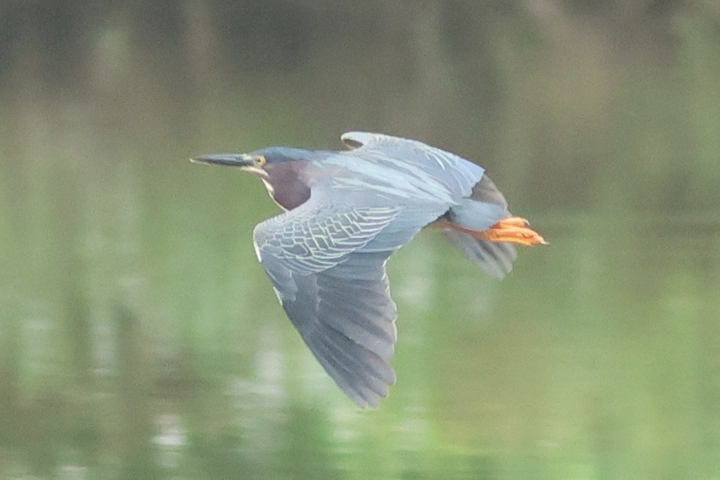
**Question:** Estimate the real-world distance between point x=641, y=346 and the heron in flight at x=364, y=238. Give it in feet.
**Answer:** 2 feet.

**Question:** Could you check if point x=641, y=346 is closer to the camera than 10 feet?
**Answer:** Yes.

**Question:** Please give distance of point x=688, y=261 from point x=527, y=144. Give it in feet.
**Answer:** 1 foot.

**Question:** Tell me if point x=688, y=261 is farther away than the heron in flight at x=364, y=238.
**Answer:** Yes.

**Question:** What distance is point x=405, y=368 from the camera at? Give it in feet.
**Answer:** 7 feet.

**Question:** Point x=527, y=144 — depth? Give it in feet.
**Answer:** 8 feet.

